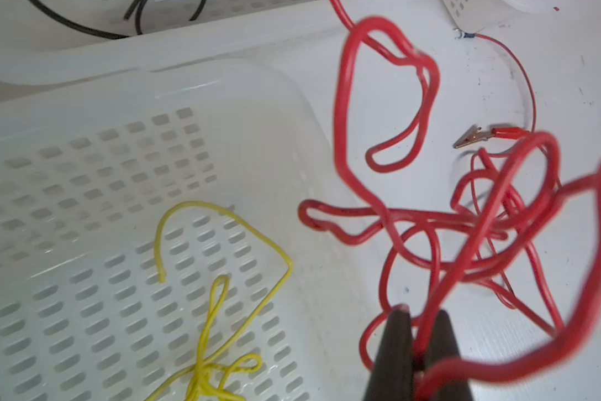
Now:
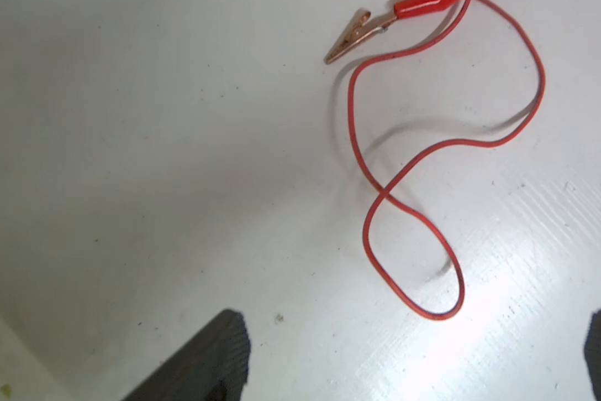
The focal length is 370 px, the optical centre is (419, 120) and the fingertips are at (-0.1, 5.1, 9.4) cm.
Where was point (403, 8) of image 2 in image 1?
[498, 131]
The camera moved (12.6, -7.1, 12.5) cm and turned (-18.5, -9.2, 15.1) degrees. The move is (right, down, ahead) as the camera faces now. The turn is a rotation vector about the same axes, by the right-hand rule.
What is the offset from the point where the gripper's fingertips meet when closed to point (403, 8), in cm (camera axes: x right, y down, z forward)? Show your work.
In image 1: (498, 131)
Lens distortion: small
Without the rotation = (498, 131) rotated by (18.5, 9.2, -15.1) degrees = (552, -25)
Parallax in x = 552 − 403 = 149 px
Pixels from centre = 552 − 419 = 133 px
Depth = (focal length × move right − pixels from centre × move ahead) / parallax = (370 × 12.6 − 133 × 12.5) / 149 = (4662 − 1662.5) / 149 = 2999.5 / 149 = 20.1 cm
Right of the camera ≈ -0.9 cm
Down from the camera ≈ -5.7 cm
Offset = (right, down, depth) − fingertips = (-0.9, -5.7, 20.1) − (-0.1, 5.1, 9.4) = (-0.8, -10.8, 10.7) cm
If I closed now, would that point be between the fingertips? no
